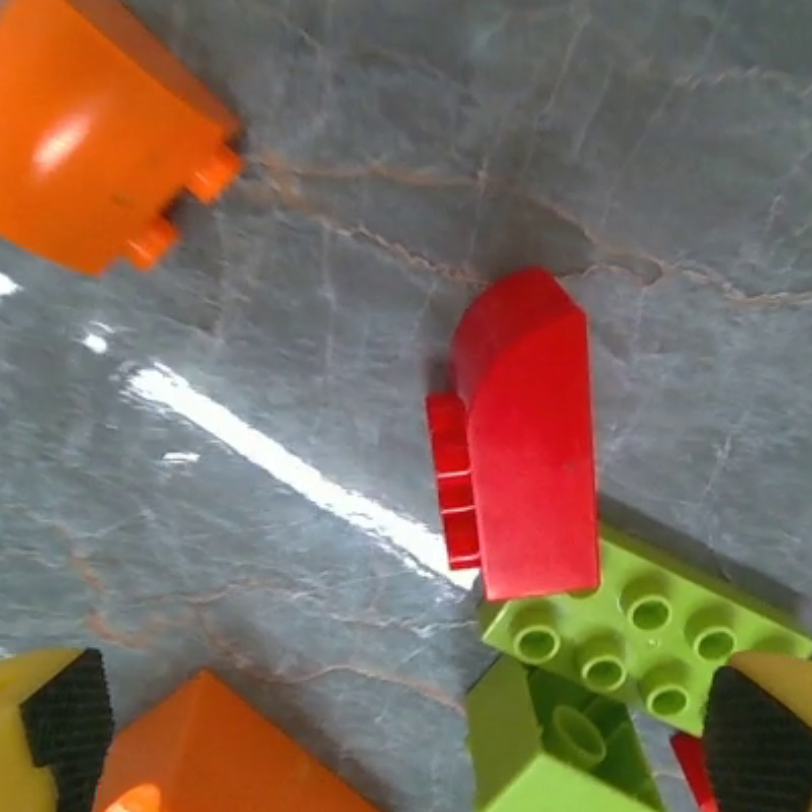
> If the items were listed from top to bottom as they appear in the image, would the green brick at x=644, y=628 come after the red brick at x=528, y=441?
Yes
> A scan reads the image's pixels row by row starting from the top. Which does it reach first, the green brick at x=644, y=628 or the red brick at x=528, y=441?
The red brick
